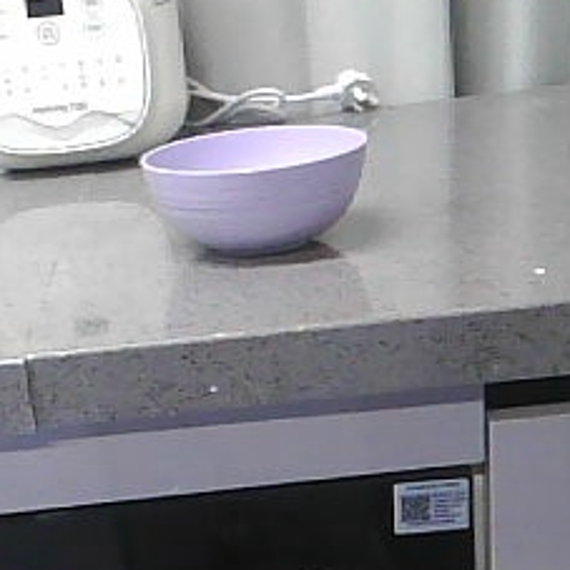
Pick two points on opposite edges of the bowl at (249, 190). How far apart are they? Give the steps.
Actual size ~ 11.8 cm
Edges: (149, 190), (355, 190)
Size in the image = 355 - 149 = 206 px
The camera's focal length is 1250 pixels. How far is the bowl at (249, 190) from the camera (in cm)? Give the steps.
Depth = focal length * actual size / size in the image = 1250 * 11.8 / 206 = 71.6 cm
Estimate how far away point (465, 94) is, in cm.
121.0
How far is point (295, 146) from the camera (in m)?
0.79
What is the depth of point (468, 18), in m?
1.19
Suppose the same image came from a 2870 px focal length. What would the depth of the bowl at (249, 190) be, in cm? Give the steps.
Depth = focal length * actual size / size in the image = 2870 * 11.8 / 206 = 164.4 cm
